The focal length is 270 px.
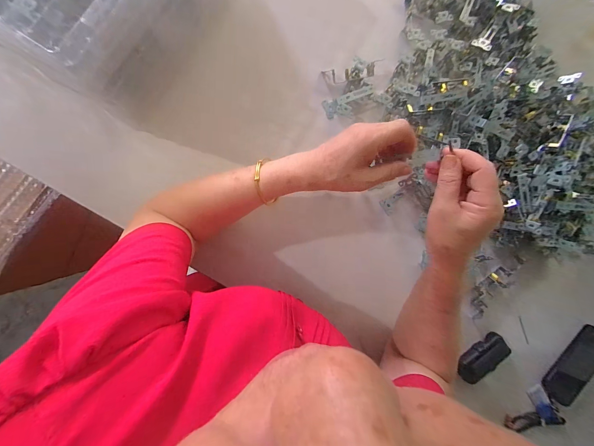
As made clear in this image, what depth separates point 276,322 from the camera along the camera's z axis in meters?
0.300

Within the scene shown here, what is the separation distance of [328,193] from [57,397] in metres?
0.404

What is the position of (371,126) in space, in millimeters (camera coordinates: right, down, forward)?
(85, -110, 305)

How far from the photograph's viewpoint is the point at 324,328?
1.171ft

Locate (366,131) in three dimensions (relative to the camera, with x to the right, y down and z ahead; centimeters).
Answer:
(7.9, -10.2, 30.0)

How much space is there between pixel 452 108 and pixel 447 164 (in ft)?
0.836

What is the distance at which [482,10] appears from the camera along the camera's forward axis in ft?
1.677

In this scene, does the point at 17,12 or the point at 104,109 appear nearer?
the point at 17,12

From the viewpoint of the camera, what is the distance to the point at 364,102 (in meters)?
0.491

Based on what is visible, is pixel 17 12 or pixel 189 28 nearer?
pixel 17 12

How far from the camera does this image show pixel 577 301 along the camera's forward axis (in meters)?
0.570

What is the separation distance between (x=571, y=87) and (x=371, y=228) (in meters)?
0.508

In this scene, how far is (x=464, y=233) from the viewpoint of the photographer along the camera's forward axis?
0.291 metres

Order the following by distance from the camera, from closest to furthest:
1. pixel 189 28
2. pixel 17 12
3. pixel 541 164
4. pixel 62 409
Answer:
pixel 62 409, pixel 17 12, pixel 189 28, pixel 541 164

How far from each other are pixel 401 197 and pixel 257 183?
29.9 cm

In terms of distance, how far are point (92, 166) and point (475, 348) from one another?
2.465 ft

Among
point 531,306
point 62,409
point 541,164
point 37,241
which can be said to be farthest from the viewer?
point 37,241

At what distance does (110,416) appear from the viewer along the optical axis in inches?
6.25

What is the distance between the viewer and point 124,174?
42.4 centimetres

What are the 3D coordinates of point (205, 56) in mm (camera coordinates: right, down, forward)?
(-140, -257, 410)

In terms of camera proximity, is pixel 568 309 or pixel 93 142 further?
pixel 568 309

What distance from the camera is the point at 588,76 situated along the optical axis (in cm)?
56.8

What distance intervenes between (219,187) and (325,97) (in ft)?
0.880
